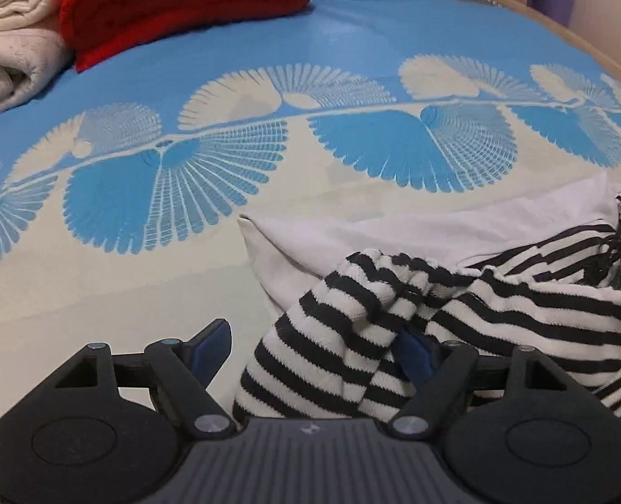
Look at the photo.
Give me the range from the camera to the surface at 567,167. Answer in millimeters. It's 332 millimeters away.
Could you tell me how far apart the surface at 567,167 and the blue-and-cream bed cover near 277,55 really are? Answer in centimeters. 47.8 centimeters
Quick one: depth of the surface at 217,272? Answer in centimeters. Somewhere near 25.9 centimeters.
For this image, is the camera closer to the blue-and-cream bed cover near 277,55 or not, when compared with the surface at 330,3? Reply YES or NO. YES
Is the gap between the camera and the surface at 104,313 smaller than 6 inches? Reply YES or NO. NO
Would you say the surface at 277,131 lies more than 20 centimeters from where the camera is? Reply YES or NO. YES
